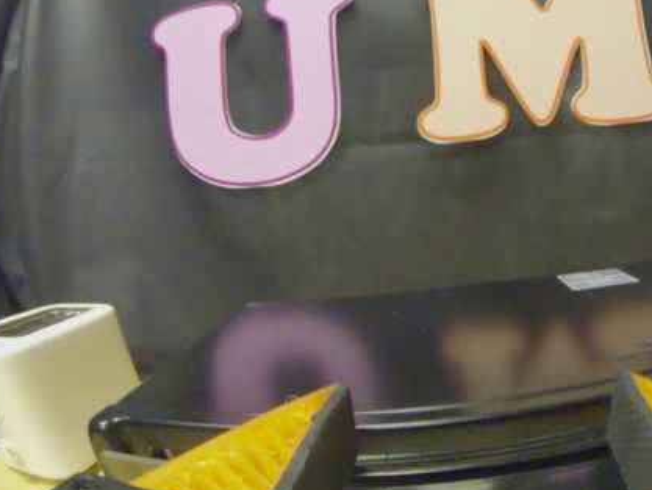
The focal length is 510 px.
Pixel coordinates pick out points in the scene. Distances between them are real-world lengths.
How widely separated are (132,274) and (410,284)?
41.3 centimetres

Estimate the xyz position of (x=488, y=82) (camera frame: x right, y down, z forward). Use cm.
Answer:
(20.1, -24.1, 60.3)

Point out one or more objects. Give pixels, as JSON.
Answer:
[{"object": "toaster oven", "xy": [496, 362]}, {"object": "white toaster", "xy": [39, 381]}]

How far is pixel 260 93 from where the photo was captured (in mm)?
660

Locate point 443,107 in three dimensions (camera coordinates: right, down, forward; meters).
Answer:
(0.144, -0.201, 0.618)

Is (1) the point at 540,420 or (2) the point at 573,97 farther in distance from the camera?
(2) the point at 573,97

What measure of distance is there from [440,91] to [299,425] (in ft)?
1.895

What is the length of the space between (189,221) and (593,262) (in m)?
0.560

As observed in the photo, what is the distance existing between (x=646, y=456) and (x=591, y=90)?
2.062ft

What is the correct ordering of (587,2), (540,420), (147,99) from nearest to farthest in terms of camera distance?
(540,420), (587,2), (147,99)

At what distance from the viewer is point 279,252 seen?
691mm

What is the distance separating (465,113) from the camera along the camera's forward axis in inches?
24.20

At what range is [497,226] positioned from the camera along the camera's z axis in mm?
635

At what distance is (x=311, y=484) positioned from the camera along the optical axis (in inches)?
4.37

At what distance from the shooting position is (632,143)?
58.4 cm

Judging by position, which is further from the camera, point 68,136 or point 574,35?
point 68,136

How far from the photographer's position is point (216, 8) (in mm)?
652

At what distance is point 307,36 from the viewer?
2.077 ft
